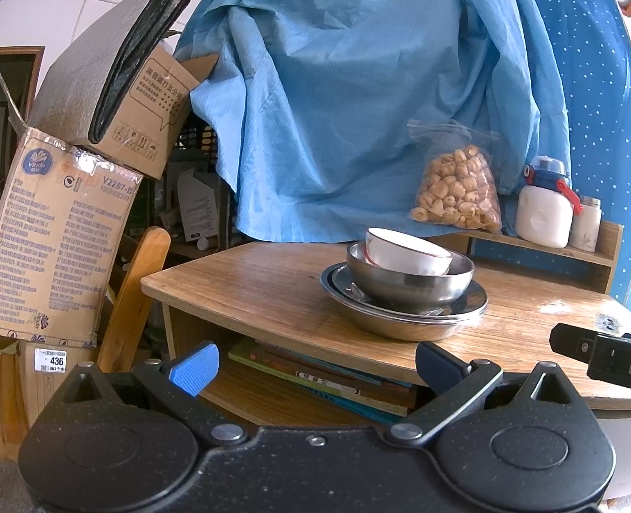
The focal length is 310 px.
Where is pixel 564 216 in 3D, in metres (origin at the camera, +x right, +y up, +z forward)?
(0.431, 0.075, 0.396)

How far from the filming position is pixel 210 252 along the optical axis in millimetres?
590

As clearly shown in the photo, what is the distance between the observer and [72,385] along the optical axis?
0.067m

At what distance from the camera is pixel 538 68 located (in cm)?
41.1

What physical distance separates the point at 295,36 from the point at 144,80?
0.971 feet

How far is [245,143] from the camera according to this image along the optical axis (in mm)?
481

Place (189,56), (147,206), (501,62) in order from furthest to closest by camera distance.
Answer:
(147,206) → (189,56) → (501,62)

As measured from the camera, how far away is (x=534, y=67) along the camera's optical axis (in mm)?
418

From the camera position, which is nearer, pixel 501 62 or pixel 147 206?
pixel 501 62

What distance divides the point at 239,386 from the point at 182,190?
457 millimetres

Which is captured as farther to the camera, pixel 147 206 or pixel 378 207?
pixel 147 206

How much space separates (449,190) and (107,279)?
0.568 metres

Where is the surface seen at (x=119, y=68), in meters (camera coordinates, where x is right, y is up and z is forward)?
(-0.230, 0.224, 0.254)

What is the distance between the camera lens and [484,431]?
0.053 meters

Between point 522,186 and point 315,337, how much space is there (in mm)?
494

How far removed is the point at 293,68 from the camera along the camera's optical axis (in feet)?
1.621

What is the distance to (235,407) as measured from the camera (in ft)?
1.034

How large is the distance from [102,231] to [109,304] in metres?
0.115

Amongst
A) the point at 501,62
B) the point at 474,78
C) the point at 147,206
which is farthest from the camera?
the point at 147,206

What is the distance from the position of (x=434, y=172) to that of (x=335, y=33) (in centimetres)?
33.6

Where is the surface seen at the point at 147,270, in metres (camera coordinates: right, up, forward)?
(-0.250, -0.019, 0.405)

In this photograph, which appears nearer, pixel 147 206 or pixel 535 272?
pixel 535 272

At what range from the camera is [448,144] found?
503 millimetres
